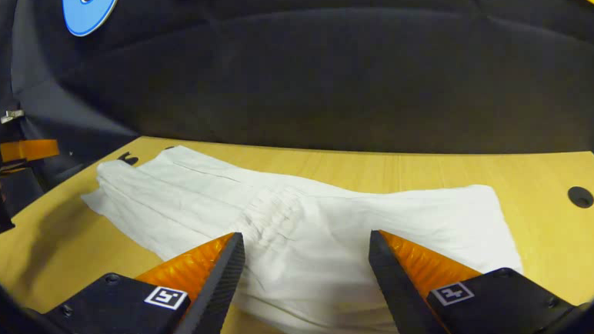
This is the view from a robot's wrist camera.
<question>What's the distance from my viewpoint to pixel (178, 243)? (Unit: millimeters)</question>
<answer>approximately 274 mm</answer>
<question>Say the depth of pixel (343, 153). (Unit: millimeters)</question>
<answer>approximately 389 mm</answer>
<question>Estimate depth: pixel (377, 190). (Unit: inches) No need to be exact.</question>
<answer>approximately 12 in</answer>
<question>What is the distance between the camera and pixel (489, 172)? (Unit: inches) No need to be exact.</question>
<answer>approximately 11 in</answer>
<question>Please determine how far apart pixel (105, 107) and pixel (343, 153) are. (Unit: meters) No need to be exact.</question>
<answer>approximately 0.64 m</answer>
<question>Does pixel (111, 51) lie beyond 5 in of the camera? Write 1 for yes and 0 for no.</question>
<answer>1</answer>
